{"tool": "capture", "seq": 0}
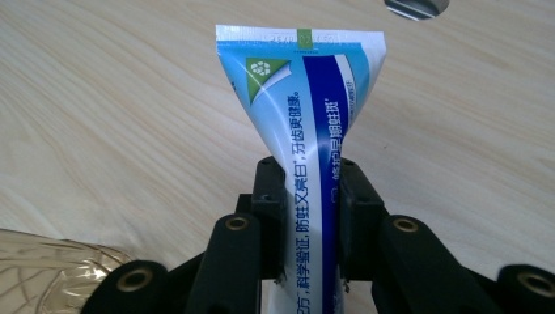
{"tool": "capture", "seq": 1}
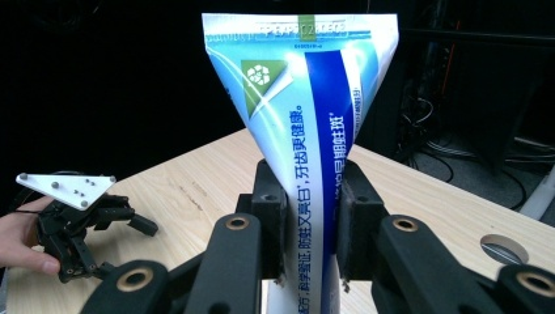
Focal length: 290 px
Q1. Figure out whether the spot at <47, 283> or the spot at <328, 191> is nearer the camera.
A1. the spot at <328, 191>

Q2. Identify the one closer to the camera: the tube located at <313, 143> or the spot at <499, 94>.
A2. the tube located at <313, 143>

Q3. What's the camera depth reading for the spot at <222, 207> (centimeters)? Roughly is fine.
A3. ~47 cm

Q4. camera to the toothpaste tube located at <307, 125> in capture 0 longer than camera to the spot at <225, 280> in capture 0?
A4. yes

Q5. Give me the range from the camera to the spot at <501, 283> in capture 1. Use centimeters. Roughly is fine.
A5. ~6 cm

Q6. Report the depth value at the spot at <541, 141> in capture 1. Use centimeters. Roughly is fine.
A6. ~154 cm

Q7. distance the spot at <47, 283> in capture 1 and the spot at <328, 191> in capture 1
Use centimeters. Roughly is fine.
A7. ~46 cm

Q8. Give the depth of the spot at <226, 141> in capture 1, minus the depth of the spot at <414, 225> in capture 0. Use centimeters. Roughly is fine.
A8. 59 cm

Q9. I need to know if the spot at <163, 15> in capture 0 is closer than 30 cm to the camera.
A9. yes

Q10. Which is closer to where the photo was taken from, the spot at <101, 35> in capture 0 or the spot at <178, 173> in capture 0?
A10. the spot at <178, 173> in capture 0

